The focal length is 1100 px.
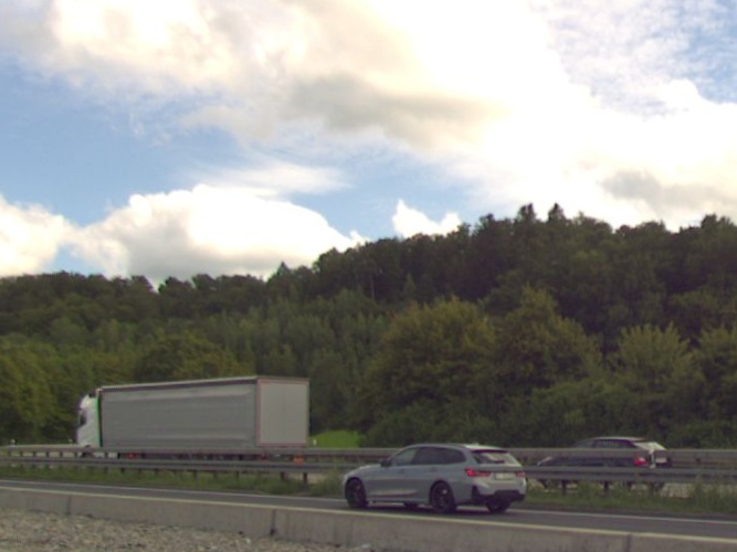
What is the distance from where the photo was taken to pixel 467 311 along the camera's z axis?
200 ft

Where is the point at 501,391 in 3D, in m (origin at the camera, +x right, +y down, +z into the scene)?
(6.39, 5.43, 52.88)

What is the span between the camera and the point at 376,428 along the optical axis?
205 feet

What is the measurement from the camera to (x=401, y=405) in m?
60.8

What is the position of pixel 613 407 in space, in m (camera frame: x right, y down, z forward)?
(10.57, 5.50, 46.59)

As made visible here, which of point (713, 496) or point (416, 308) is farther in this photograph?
point (416, 308)

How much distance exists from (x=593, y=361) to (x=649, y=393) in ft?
18.3

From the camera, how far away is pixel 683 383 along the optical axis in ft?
147

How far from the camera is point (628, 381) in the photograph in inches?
1879

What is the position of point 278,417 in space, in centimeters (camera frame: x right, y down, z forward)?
(-348, 562, 4549)

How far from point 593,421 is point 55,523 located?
1535 inches

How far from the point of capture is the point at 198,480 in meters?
38.3

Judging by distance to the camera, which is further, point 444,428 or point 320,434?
point 444,428

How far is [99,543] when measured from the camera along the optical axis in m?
8.29

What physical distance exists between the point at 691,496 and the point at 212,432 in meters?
28.8

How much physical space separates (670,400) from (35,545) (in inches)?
1560

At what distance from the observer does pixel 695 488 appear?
72.8 ft

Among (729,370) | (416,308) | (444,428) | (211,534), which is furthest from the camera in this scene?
(416,308)

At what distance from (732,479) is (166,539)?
1580cm

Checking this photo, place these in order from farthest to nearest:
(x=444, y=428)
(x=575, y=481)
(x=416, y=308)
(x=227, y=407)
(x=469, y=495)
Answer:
(x=416, y=308) > (x=444, y=428) > (x=227, y=407) > (x=469, y=495) > (x=575, y=481)

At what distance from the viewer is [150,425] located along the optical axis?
53436 mm

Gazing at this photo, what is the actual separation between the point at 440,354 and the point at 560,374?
825cm

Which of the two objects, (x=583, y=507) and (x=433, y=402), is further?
(x=433, y=402)
